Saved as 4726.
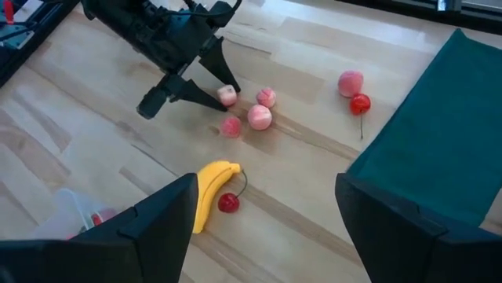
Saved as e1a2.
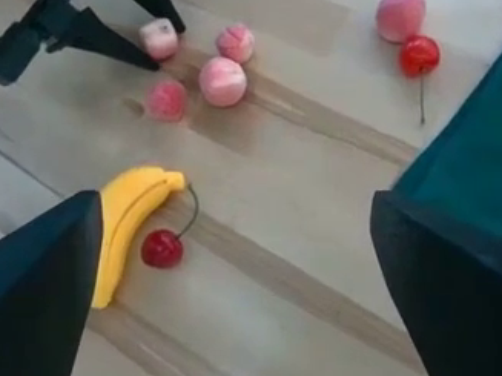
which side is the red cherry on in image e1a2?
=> Right
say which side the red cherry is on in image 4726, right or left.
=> Right
